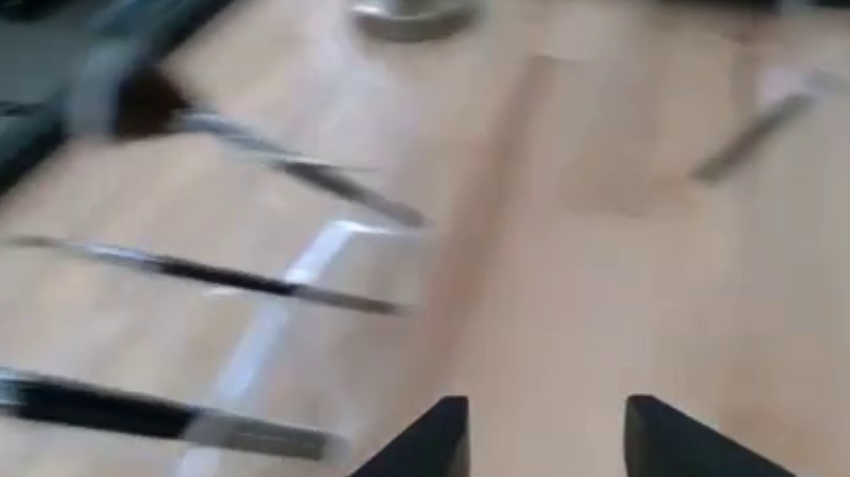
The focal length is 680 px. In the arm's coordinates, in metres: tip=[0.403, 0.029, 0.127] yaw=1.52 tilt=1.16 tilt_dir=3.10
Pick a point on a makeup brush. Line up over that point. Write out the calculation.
Makeup brush: at (132, 103)
Going straight down, the gripper lands: below the picture
Offset right in the picture ≈ -0.129 m
Offset up in the picture ≈ 0.142 m
Picture right, in the arm's axes = (cos(yaw), sin(yaw)) = (cos(1.52), sin(1.52)) = (0.051, 0.999)
Picture up, in the arm's axes = (-sin(yaw), cos(yaw)) = (-0.999, 0.051)
Move = offset right × picture right + offset up × picture up = -0.129 × (0.051, 0.999) + 0.142 × (-0.999, 0.051) = (-0.148, -0.122) m
Target = tip + move = (0.403, 0.029) + (-0.148, -0.122) = (0.255, -0.093) m
Length of the move = √((-0.148)² + (-0.122)²) = 0.192 m
Lined up to begin with (within 0.02 m)? 0.192 ≥ 0.02, so no
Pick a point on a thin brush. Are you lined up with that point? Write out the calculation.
Thin brush: at (178, 267)
Going straight down, the gripper lands: below the picture
Offset right in the picture ≈ -0.165 m
Offset up in the picture ≈ 0.185 m
Picture right, in the arm's axes = (cos(yaw), sin(yaw)) = (cos(1.52), sin(1.52)) = (0.051, 0.999)
Picture up, in the arm's axes = (-sin(yaw), cos(yaw)) = (-0.999, 0.051)
Move = offset right × picture right + offset up × picture up = -0.165 × (0.051, 0.999) + 0.185 × (-0.999, 0.051) = (-0.193, -0.155) m
Target = tip + move = (0.403, 0.029) + (-0.193, -0.155) = (0.210, -0.126) m
Length of the move = √((-0.193)² + (-0.155)²) = 0.248 m
Lined up (within 0.02 m)? 0.248 ≥ 0.02, so no
